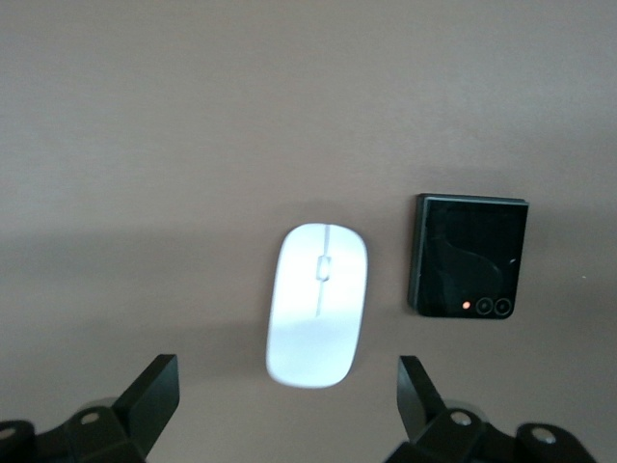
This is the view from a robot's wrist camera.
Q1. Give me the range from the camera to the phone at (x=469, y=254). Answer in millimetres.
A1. 247 mm

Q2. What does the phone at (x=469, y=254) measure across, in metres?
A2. 0.073 m

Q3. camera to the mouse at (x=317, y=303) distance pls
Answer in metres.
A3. 0.234 m

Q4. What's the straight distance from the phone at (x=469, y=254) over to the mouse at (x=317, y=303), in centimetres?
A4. 10.7 cm

